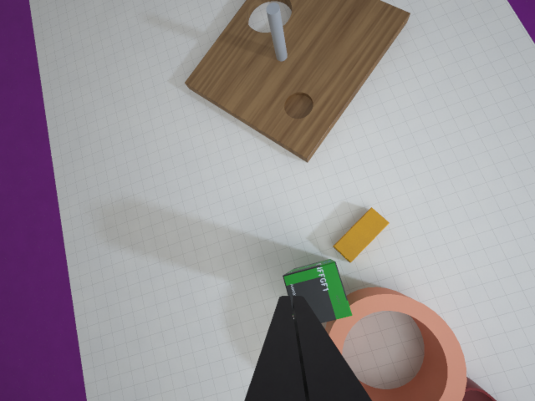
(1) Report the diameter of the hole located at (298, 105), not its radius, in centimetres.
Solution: 3.1
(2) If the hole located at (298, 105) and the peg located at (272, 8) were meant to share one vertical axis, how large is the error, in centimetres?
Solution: 6.4
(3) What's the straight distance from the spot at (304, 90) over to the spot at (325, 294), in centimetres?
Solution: 21.7
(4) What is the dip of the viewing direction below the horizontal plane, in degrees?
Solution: 76
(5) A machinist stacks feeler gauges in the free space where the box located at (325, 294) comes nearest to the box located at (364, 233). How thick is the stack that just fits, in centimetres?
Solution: 1.1
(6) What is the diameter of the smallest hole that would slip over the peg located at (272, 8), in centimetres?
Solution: 1.2
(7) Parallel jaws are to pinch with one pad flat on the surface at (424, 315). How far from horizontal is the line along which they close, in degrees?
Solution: 90
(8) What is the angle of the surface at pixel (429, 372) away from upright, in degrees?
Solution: 0
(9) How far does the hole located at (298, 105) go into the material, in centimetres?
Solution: 0.6
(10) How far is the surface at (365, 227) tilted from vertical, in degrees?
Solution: 90
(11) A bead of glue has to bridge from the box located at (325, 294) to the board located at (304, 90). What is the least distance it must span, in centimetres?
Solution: 10.3
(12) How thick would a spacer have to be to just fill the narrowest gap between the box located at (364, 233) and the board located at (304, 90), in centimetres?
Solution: 7.9
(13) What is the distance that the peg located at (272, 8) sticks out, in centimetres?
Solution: 6.5
